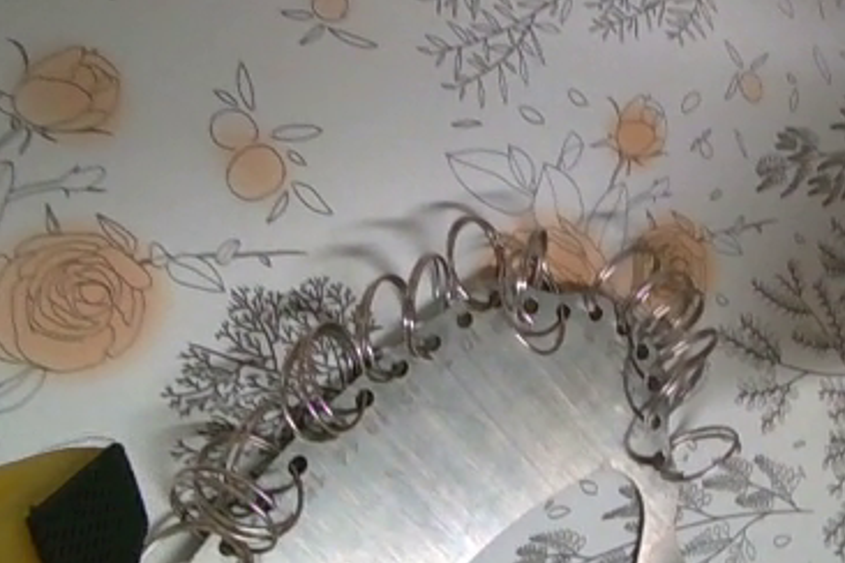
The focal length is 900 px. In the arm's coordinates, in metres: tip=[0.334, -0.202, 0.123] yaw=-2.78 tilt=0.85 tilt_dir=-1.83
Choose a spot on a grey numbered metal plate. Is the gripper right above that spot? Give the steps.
Grey numbered metal plate: at (492, 423)
Going straight down, the gripper lands at: (254, 420)
Error right in the image ≈ 0.057 m
Error up in the image ≈ -0.003 m
Image right, in the arm's axes = (cos(yaw), sin(yaw)) = (cos(-2.78), sin(-2.78)) = (-0.935, -0.354)
Image up, in the arm's axes = (-sin(yaw), cos(yaw)) = (0.354, -0.935)
Move = error right × image right + error up × image up = 0.057 × (-0.935, -0.354) + (-0.003) × (0.354, -0.935) = (-0.054, -0.017) m
Target = tip + move = (0.334, -0.202) + (-0.054, -0.017) = (0.280, -0.219) m
Distance to move = √((-0.054)² + (-0.017)²) = 0.057 m
Lined up (within 0.02 m)? 0.057 ≥ 0.02, so no
